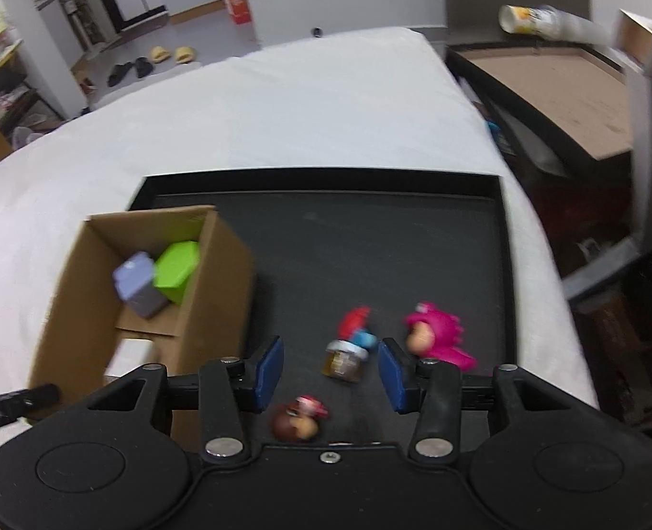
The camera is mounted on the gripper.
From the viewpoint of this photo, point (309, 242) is 314 millimeters away.
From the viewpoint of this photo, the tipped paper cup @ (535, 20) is 420 millimeters away.
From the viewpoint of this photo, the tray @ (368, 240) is 306 millimeters away.
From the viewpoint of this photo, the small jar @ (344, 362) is 248 millimeters away.
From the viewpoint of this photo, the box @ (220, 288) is 243 millimeters away.
